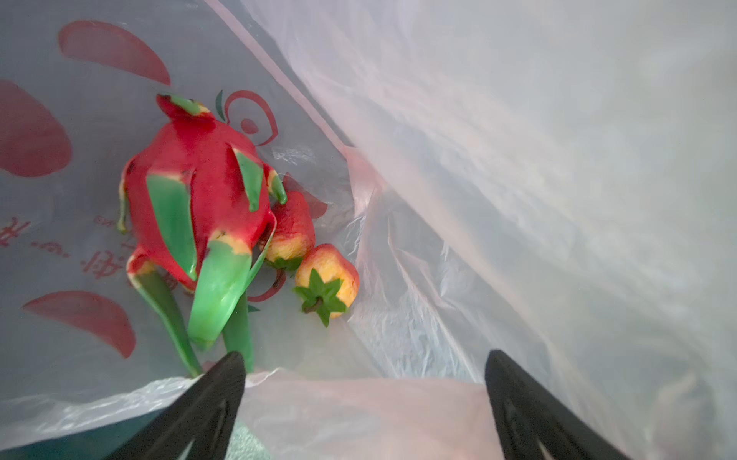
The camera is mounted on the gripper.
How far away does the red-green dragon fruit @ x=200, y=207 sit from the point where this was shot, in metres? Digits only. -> 0.160
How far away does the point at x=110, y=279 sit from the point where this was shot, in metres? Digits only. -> 0.194
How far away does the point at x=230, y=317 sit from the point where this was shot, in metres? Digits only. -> 0.192
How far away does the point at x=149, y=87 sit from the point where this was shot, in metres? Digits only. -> 0.225
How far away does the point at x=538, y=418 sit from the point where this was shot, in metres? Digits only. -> 0.069
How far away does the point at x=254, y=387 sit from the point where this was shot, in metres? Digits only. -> 0.235
